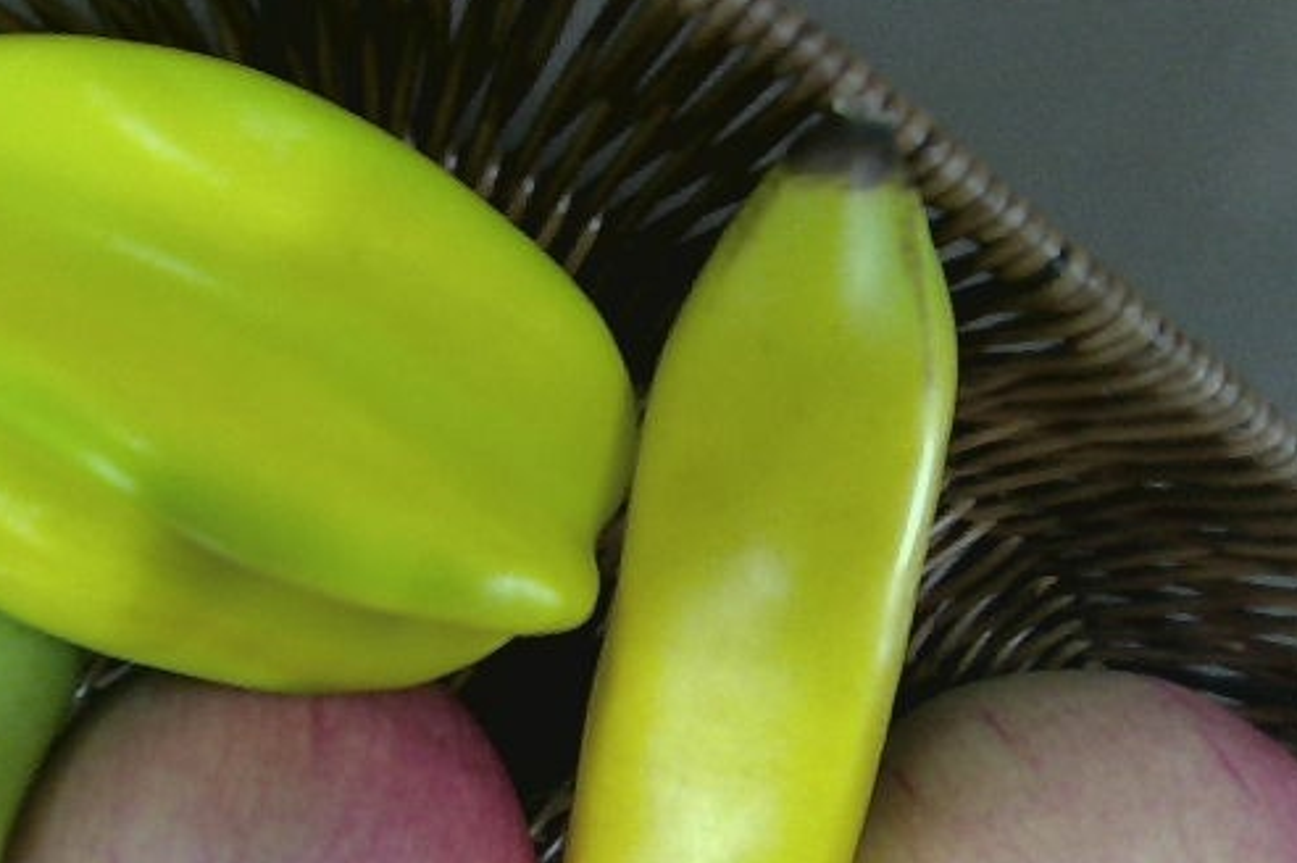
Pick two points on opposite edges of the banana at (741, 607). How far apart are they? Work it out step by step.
True size ≈ 3.5 cm
Opposite edges: (620, 585), (905, 638)
Size in pixels = √((905 − 620)² + (638 − 585)²) = 290 px
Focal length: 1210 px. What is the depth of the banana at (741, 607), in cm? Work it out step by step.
Distance from the camera = focal length × true size / size in pixels = 1210 × 3.5 / 290 = 14.6 cm
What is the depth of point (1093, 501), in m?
0.188
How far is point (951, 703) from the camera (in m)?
0.191
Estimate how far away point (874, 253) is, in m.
0.132
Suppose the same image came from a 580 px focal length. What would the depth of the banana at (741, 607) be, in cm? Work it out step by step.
Distance from the camera = focal length × true size / size in pixels = 580 × 3.5 / 290 = 7.0 cm
